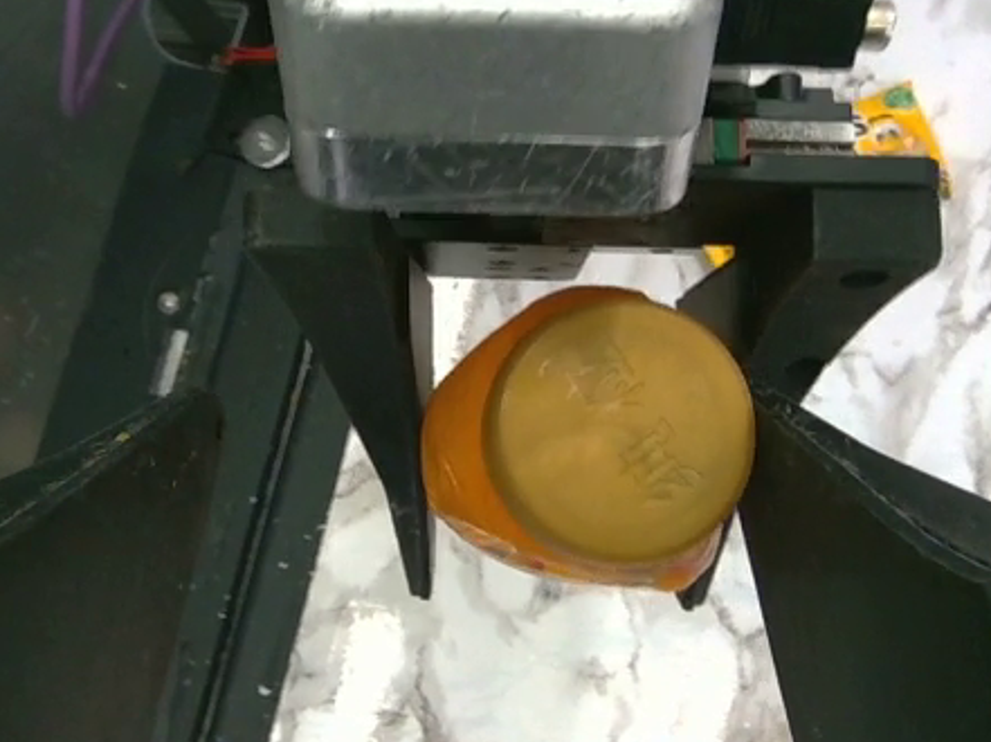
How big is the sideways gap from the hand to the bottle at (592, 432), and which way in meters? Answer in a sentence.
The off-center distance of the bottle at (592, 432) from the gripper centerline is 0.018 m to the right.
